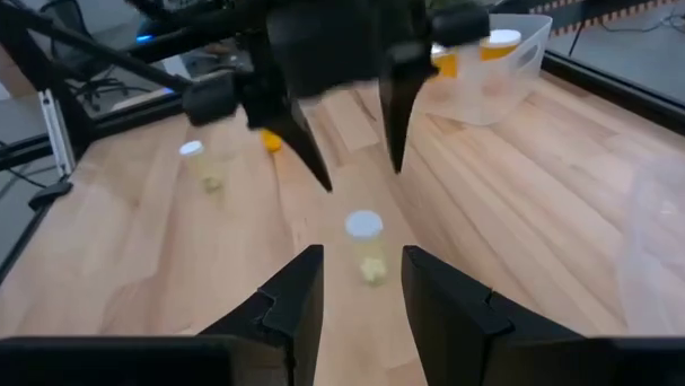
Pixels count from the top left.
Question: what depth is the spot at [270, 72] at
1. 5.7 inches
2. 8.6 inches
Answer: 2

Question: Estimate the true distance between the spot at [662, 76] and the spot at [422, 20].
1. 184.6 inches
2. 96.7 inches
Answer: 2

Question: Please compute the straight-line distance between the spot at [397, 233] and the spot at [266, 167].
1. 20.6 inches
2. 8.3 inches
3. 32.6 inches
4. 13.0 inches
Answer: 2

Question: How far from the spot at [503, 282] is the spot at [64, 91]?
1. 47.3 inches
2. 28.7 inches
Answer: 2

